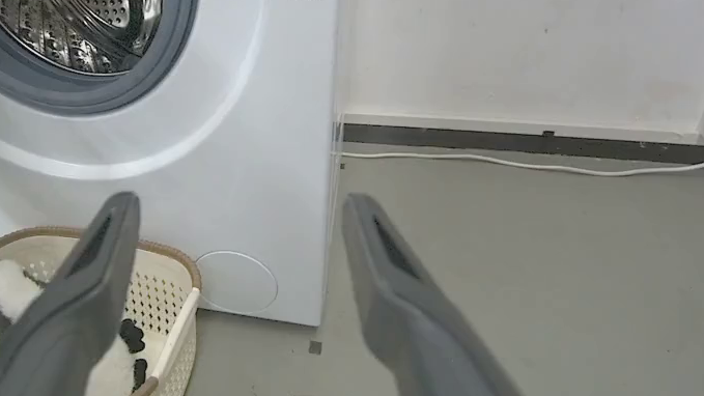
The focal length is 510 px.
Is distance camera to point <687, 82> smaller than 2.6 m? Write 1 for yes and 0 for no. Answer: 1
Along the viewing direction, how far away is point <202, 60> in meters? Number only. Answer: 0.490
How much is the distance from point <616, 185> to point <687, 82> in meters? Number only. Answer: 0.217
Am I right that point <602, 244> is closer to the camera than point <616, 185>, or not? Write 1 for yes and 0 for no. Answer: 1
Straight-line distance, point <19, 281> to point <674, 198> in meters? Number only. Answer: 1.081
